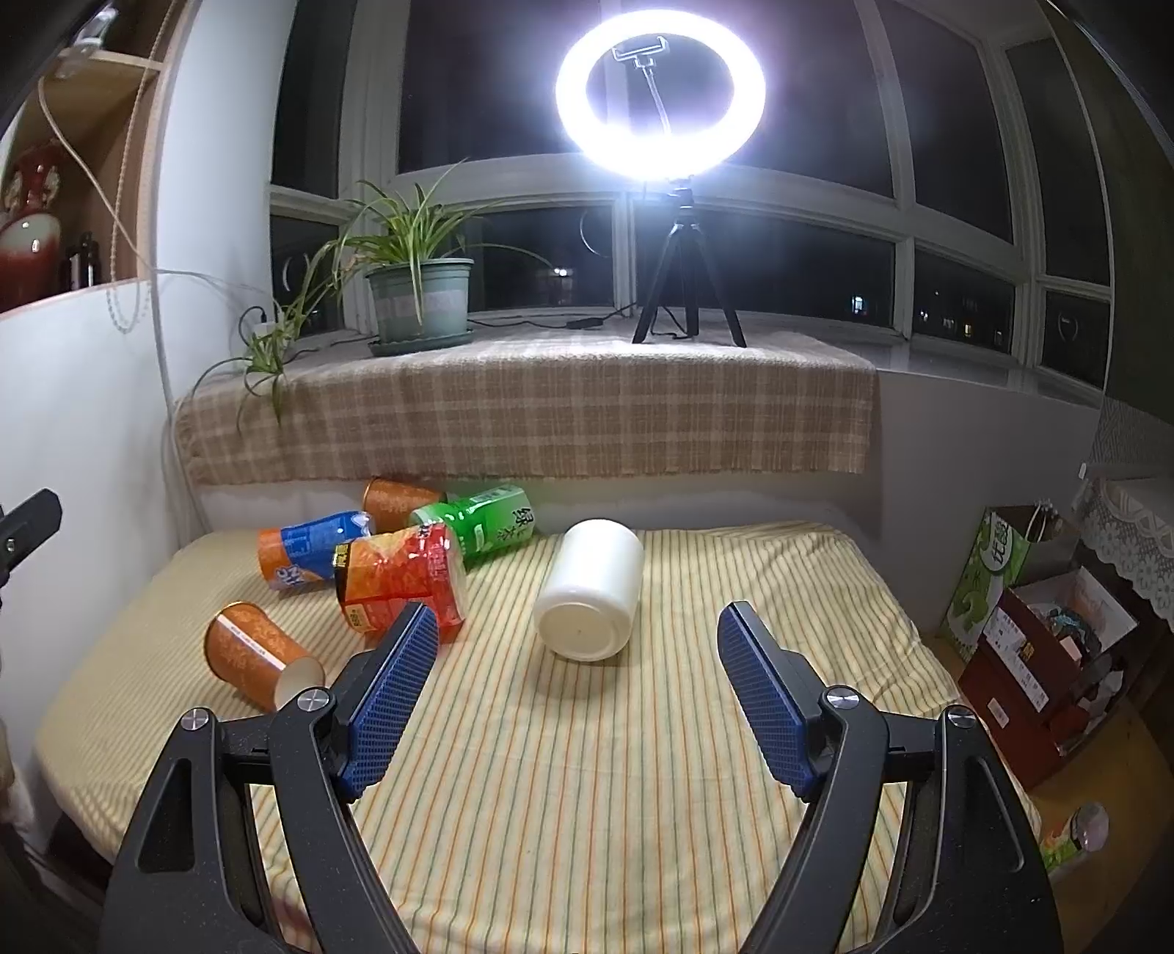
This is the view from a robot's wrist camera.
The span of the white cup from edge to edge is 7 cm.
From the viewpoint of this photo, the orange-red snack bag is 31 cm away.
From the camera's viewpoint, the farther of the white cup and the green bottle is the green bottle.
